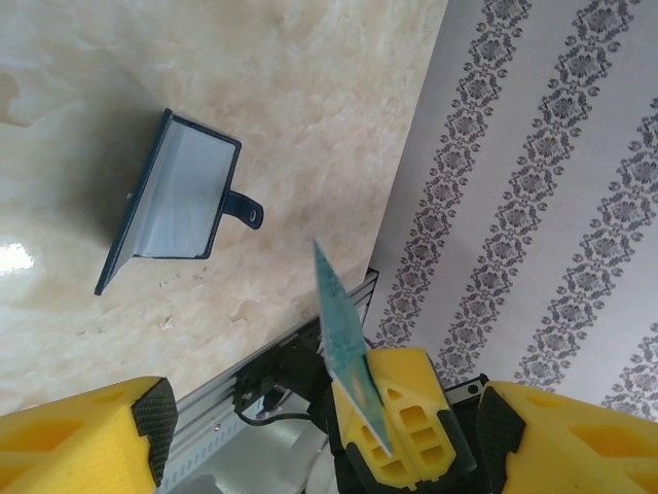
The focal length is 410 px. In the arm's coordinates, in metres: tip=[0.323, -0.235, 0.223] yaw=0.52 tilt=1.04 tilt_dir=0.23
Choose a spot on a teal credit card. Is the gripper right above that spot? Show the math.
Teal credit card: at (343, 339)
Going straight down, the gripper lands: left of the picture
Error right in the picture ≈ 0.049 m
Error up in the picture ≈ -0.047 m
Picture right, in the arm's axes = (cos(yaw), sin(yaw)) = (cos(0.52), sin(0.52)) = (0.868, 0.497)
Picture up, in the arm's axes = (-sin(yaw), cos(yaw)) = (-0.497, 0.868)
Move = error right × picture right + error up × picture up = 0.049 × (0.868, 0.497) + (-0.047) × (-0.497, 0.868) = (0.066, -0.016) m
Target = tip + move = (0.323, -0.235) + (0.066, -0.016) = (0.389, -0.251) m
Length of the move = √(0.066² + (-0.016)²) = 0.068 m
Lined up (within 0.02 m)? 0.068 ≥ 0.02, so no
